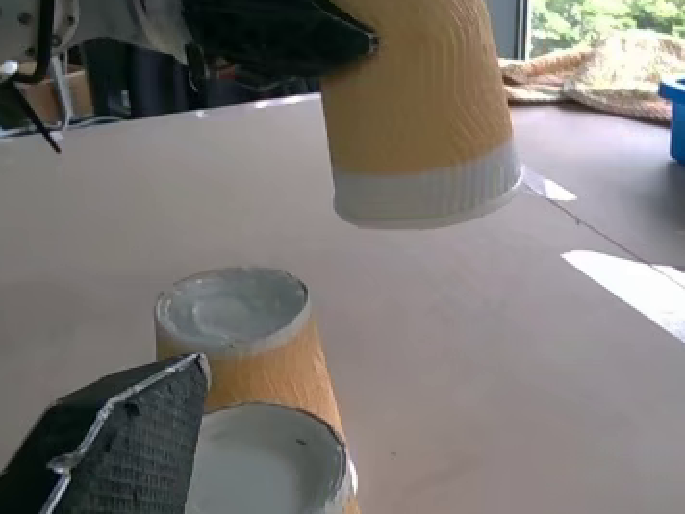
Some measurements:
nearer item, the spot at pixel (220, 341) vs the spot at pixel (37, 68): spot at pixel (220, 341)
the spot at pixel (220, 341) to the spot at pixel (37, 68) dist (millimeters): 184
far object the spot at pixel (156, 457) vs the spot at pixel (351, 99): spot at pixel (351, 99)
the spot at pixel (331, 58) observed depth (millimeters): 250
